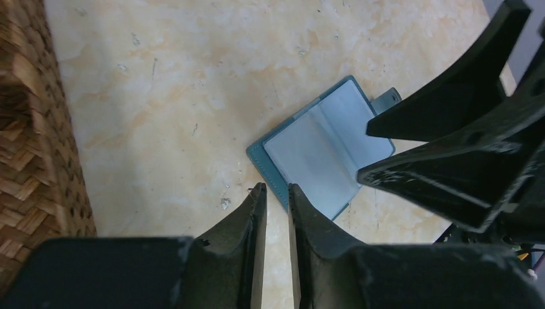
Which is the far one, the spot at pixel column 386, row 252 or the spot at pixel column 203, row 109? the spot at pixel column 203, row 109
If I'm looking through this camera, how far away is the spot at pixel column 340, row 159? 27.8 centimeters
Guess how far the spot at pixel column 464, row 106 is from the lens. 19.5 centimeters
Looking at this photo, what's the depth of the spot at pixel column 89, row 16? 20.1 centimeters
How far back from the lens is the spot at pixel column 177, row 165? 21.2 centimeters
What's the distance to the spot at pixel column 27, row 192 from the camera position? 16.8 centimeters
Say how far the spot at pixel column 203, row 109 is from the spot at pixel column 27, row 192. 12.6 centimeters
